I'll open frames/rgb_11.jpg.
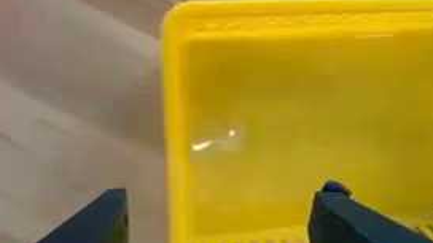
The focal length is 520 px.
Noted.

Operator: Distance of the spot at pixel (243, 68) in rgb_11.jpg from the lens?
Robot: 8.8 in
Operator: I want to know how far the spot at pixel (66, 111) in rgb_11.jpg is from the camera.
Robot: 8.3 in
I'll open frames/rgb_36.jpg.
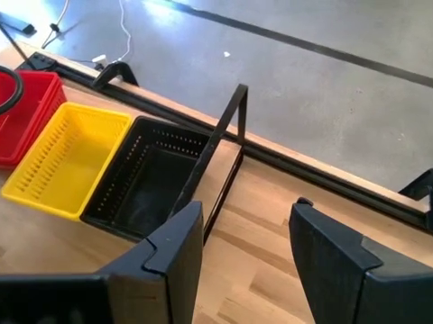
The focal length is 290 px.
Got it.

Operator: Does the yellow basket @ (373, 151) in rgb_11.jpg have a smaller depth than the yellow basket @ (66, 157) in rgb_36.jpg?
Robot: yes
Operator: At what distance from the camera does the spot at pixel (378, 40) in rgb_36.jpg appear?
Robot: 74.4 in
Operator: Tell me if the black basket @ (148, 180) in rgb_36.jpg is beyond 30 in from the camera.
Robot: no
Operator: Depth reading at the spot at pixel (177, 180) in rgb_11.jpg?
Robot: 6.5 in
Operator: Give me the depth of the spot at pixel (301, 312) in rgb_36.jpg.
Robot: 14.8 in
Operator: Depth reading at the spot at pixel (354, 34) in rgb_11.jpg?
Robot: 9.1 in
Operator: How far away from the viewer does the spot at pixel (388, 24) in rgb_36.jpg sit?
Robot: 77.1 in
